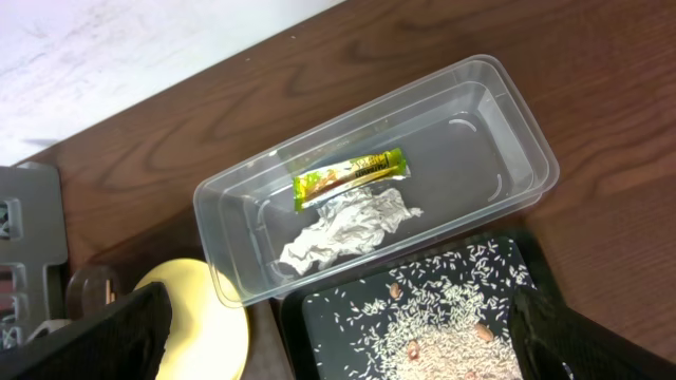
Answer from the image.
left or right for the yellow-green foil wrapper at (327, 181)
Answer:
left
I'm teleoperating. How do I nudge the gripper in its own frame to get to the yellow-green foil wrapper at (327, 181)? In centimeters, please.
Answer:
1 cm to the left, 8 cm down, 29 cm forward
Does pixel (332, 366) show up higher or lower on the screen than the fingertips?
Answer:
lower
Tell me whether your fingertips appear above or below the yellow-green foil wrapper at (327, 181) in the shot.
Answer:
below
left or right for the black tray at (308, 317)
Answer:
left
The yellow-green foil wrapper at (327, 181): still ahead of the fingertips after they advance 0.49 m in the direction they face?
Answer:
no
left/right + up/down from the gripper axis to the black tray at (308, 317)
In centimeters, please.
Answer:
3 cm to the left, 23 cm down
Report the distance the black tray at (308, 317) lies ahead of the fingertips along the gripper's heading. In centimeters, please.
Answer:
around 23 cm
